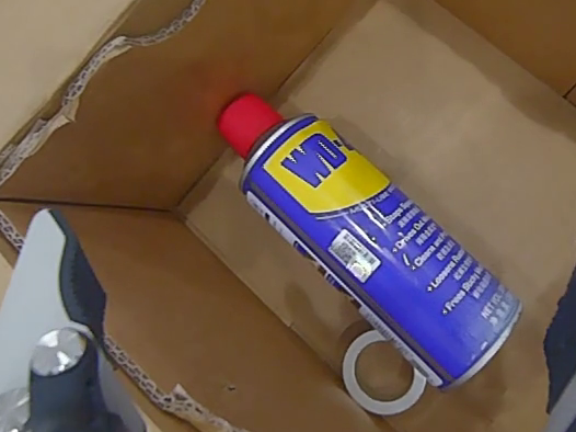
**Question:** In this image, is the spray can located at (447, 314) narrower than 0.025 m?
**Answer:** no

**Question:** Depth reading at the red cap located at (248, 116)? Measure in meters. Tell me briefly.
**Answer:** Depth: 0.304 m.

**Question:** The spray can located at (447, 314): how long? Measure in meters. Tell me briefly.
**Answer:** 0.198 m, roughly.

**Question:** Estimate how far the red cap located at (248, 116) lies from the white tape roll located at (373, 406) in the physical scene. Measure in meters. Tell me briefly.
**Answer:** It's about 0.185 m.

